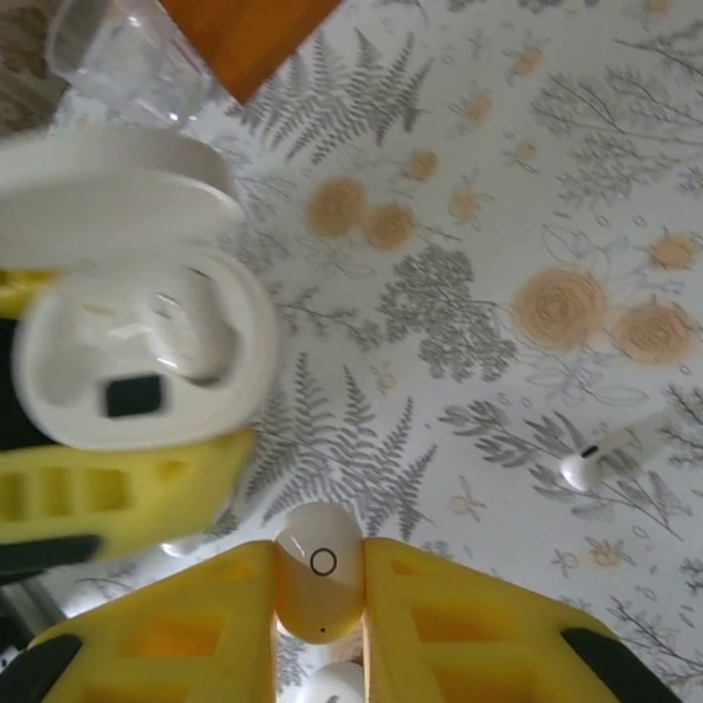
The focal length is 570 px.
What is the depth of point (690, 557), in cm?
22.4
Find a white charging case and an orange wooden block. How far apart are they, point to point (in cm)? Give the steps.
White charging case: pixel (104, 205), depth ~ 9.9 cm
Orange wooden block: pixel (243, 37), depth ~ 41.0 cm
Difference in the image plane ~ 20.2 cm
Depth difference = 41.0 - 9.9 = 31.1 cm
Total distance = sqrt(difference in the image plane**2 + depth difference**2) = sqrt(20.2**2 + 31.1**2) = 37.1 cm
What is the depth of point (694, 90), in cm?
26.5
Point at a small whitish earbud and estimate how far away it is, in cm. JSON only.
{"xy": [582, 469], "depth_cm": 24.0}
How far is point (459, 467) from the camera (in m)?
0.278
